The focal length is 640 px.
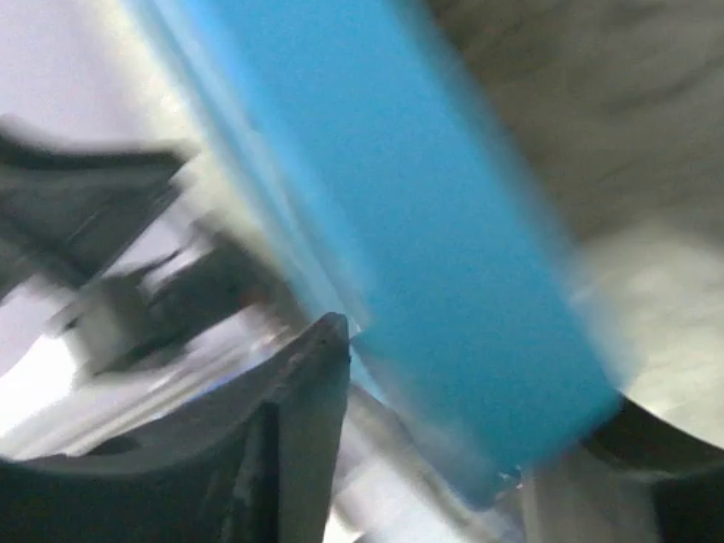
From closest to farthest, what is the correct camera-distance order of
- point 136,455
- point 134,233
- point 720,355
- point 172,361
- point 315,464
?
point 136,455, point 315,464, point 720,355, point 134,233, point 172,361

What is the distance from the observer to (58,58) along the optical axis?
76.2 centimetres

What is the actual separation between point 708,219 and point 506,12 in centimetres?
7.2

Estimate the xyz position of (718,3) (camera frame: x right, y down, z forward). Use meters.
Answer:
(0.065, -0.049, 0.107)

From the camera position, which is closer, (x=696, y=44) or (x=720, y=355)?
(x=696, y=44)

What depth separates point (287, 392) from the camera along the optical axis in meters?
0.10

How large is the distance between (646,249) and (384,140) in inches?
3.87

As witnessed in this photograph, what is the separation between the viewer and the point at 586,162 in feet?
0.52

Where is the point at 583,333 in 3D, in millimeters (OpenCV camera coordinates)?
(30, 8, 84)

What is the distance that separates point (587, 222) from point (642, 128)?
37 millimetres

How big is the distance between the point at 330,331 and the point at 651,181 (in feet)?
0.27

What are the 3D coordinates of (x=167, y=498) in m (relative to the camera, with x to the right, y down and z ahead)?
(-0.015, 0.018, 0.054)

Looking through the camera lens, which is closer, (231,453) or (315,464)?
(231,453)

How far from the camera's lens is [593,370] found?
0.08 metres

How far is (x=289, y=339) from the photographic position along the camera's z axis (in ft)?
1.92

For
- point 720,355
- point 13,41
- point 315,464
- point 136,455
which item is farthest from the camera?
point 13,41

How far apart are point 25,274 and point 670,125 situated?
1.115 ft

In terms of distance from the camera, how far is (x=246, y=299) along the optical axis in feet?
2.02

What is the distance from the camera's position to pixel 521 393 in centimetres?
8.4

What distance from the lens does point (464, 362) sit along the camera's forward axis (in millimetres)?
85

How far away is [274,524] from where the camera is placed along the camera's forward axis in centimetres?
8.3

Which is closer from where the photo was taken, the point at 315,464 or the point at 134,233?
the point at 315,464

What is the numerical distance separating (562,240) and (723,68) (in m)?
0.08
